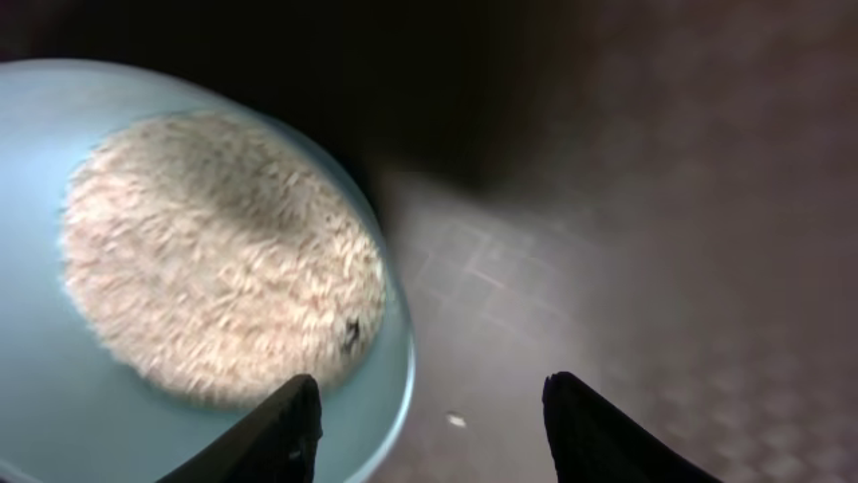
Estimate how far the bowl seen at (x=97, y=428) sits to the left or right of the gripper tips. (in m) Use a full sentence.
The left-right offset of the bowl seen at (x=97, y=428) with respect to the end effector is 0.097m to the left.
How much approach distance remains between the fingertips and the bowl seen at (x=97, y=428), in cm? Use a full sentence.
Moving straight along its axis, the tool tip reaches the level of the bowl seen at (x=97, y=428) after 1.8cm.
